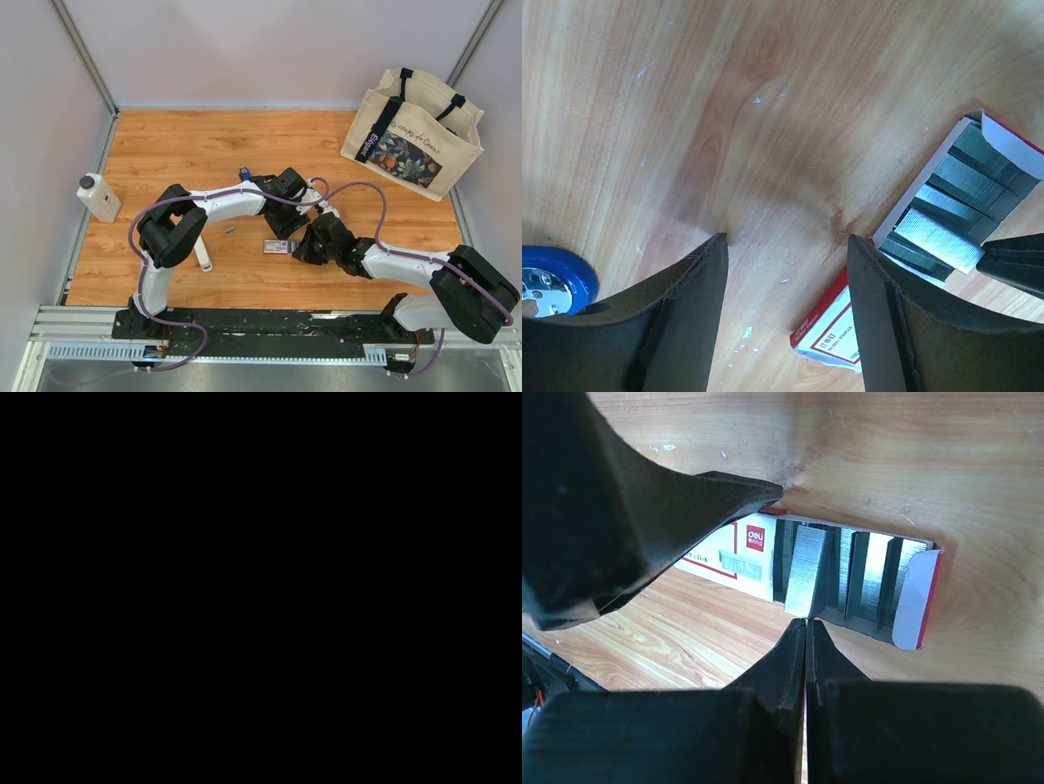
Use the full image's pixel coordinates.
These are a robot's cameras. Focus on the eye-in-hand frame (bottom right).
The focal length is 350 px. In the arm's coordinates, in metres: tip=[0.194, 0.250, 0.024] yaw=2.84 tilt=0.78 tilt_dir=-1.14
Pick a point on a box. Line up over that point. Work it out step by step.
Box: pixel (854, 576)
Where the gripper would land: (809, 617)
Offset right in the picture ~ 0.026 m
Offset up in the picture ~ 0.026 m
Picture right, in the arm's axes = (cos(yaw), sin(yaw)) = (cos(2.84), sin(2.84)) = (-0.955, 0.297)
Picture up, in the arm's axes = (-sin(yaw), cos(yaw)) = (-0.297, -0.955)
Move = offset right * picture right + offset up * picture up = 0.026 * (-0.955, 0.297) + 0.026 * (-0.297, -0.955) = (-0.033, -0.017) m
Goal = tip + move = (0.194, 0.250) + (-0.033, -0.017) = (0.161, 0.233) m
Length of the move = sqrt((-0.033)**2 + (-0.017)**2) = 0.037 m
Already lined up (within 0.02 m)? 0.037 >= 0.02, so no
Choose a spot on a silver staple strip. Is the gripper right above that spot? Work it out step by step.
Silver staple strip: pixel (806, 573)
Where the gripper would land: (809, 617)
Offset right in the picture ~ 0.008 m
Offset up in the picture ~ 0.025 m
Picture right, in the arm's axes = (cos(yaw), sin(yaw)) = (cos(2.84), sin(2.84)) = (-0.955, 0.297)
Picture up, in the arm's axes = (-sin(yaw), cos(yaw)) = (-0.297, -0.955)
Move = offset right * picture right + offset up * picture up = 0.008 * (-0.955, 0.297) + 0.025 * (-0.297, -0.955) = (-0.015, -0.021) m
Goal = tip + move = (0.194, 0.250) + (-0.015, -0.021) = (0.179, 0.229) m
Length of the move = sqrt((-0.015)**2 + (-0.021)**2) = 0.026 m
Lined up (within 0.02 m)? 0.026 >= 0.02, so no
